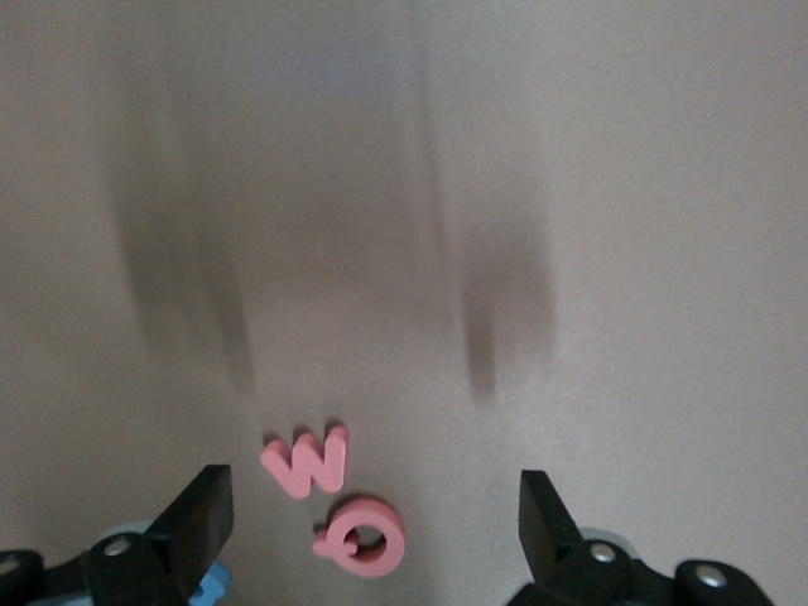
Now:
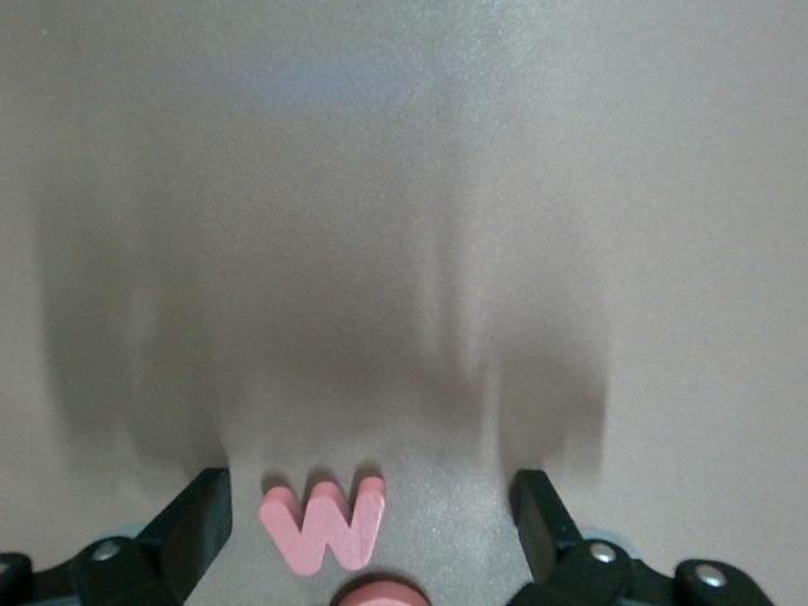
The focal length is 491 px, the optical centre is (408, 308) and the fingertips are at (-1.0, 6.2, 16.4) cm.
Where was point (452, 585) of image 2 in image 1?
[410, 492]
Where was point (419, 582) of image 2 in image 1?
[385, 495]
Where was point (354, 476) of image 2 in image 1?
[324, 427]
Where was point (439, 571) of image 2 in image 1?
[400, 482]
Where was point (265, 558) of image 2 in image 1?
[274, 491]
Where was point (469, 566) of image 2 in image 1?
[423, 472]
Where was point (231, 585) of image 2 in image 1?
[248, 511]
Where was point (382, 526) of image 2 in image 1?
[350, 457]
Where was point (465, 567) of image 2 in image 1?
[419, 474]
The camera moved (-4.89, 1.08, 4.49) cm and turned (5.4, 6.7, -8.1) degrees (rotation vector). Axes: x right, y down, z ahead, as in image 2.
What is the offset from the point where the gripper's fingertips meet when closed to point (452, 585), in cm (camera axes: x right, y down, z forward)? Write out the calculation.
Match in image 1: (410, 492)
Lens distortion: small
Without the rotation = (410, 492) rotated by (-5.4, -6.7, 8.1) degrees = (321, 543)
Parallax in x = 321 - 452 = -131 px
Pixels from centre = 321 - 408 = -87 px
Depth = (focal length * move right - pixels from centre * move ahead) / parallax = (491 * (-4.89) - (-87) * 4.49) / (-131) = (-2400.99 - (-390.63)) / (-131) = -2010.36 / (-131) = 15.3 cm
Right of the camera = (x - centre x) * depth / focal length = (452 - 408) * 15.3 / 491 = 1.4 cm
Down from the camera = (y - centre y) * depth / focal length = (585 - 308) * 15.3 / 491 = 8.6 cm
From the fingertips = (right, down, depth) - fingertips = (1.4, 8.6, 15.3) - (-1.0, 6.2, 16.4) = (2.4, 2.4, -1.1) cm
Between the fingers? no
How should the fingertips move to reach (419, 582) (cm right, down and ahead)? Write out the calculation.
Match in image 1: (385, 495)
Lens distortion: small
Without the rotation = (385, 495) rotated by (-5.4, -6.7, 8.1) degrees = (294, 544)
Parallax in x = 294 - 419 = -125 px
Pixels from centre = 294 - 408 = -114 px
Depth = (focal length * move right - pixels from centre * move ahead) / parallax = (491 * (-4.89) - (-114) * 4.49) / (-125) = (-2400.99 - (-511.86)) / (-125) = -1889.13 / (-125) = 15.1 cm
Right of the camera = (x - centre x) * depth / focal length = (419 - 408) * 15.1 / 491 = 0.3 cm
Down from the camera = (y - centre y) * depth / focal length = (582 - 308) * 15.1 / 491 = 8.4 cm
From the fingertips = (right, down, depth) - fingertips = (0.3, 8.4, 15.1) - (-1.0, 6.2, 16.4) = (1.3, 2.2, -1.3) cm
Between the fingers? no
